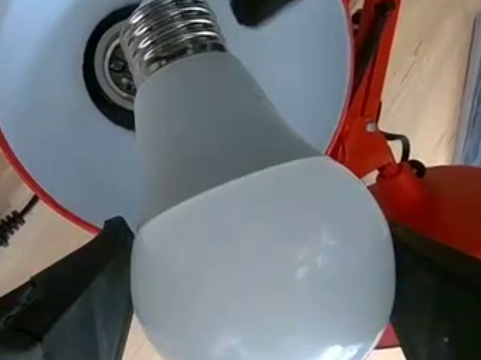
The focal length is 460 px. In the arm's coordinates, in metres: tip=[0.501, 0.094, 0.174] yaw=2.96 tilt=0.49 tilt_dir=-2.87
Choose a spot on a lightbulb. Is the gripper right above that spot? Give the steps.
Lightbulb: pixel (261, 252)
Where the gripper would land: (258, 240)
Offset right in the image ~ -0.013 m
Offset up in the image ~ 0.007 m, after correcting for the viewing angle (in raw pixels, the point is below the landing spot)
Image right, in the arm's axes = (cos(yaw), sin(yaw)) = (cos(2.96), sin(2.96)) = (-0.984, 0.181)
Image up, in the arm's axes = (-sin(yaw), cos(yaw)) = (-0.181, -0.984)
Move = offset right * image right + offset up * image up = -0.013 * (-0.984, 0.181) + 0.007 * (-0.181, -0.984) = (0.012, -0.009) m
Target = tip + move = (0.501, 0.094) + (0.012, -0.009) = (0.513, 0.085) m
Length of the move = sqrt(0.012**2 + (-0.009)**2) = 0.015 m
Lined up (within 0.02 m)? 0.015 < 0.02, so yes
